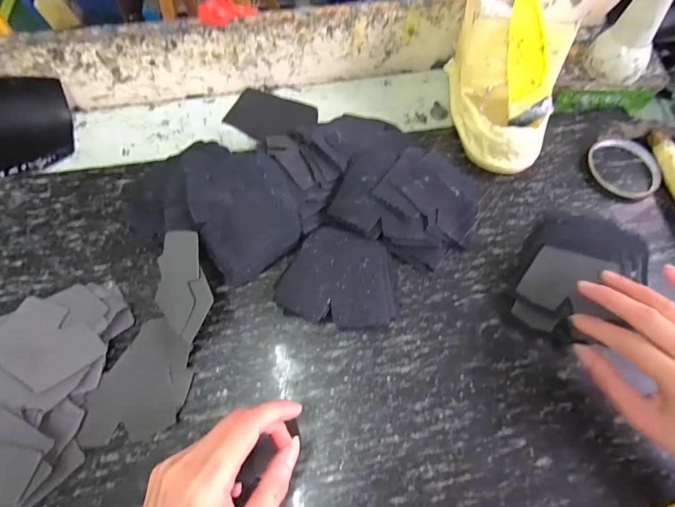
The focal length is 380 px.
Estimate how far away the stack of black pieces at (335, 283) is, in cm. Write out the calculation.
Opposite edges: (274, 288), (396, 288)
True size ~ 11.4 cm
Size in the image = 396 - 274 = 122 px
Depth = focal length * true size / size in the image = 380 * 11.4 / 122 = 35.5 cm
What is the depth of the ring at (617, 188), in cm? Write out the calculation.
Opposite edges: (588, 169), (660, 169)
True size ~ 8.3 cm
Size in the image = 660 - 588 = 72 px
Depth = focal length * true size / size in the image = 380 * 8.3 / 72 = 43.8 cm
